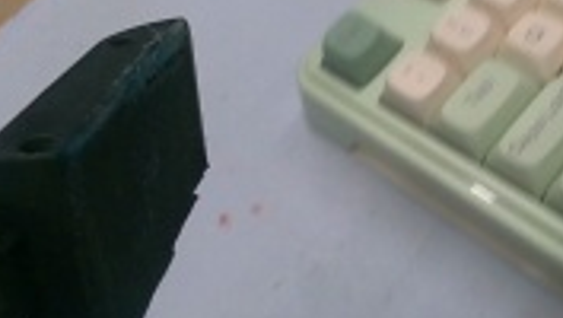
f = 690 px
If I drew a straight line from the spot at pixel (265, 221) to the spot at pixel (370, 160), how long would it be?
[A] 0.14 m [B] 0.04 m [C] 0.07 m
B

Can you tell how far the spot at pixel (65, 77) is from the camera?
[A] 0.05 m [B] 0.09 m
B

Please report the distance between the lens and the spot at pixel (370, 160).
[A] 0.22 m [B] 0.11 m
A

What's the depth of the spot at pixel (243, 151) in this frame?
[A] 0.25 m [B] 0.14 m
A

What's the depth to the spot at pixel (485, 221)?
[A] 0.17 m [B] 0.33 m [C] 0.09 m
A

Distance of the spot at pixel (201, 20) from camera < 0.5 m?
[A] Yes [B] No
A

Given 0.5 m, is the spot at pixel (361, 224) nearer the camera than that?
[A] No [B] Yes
B

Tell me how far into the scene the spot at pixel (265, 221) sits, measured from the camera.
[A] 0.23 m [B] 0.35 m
A

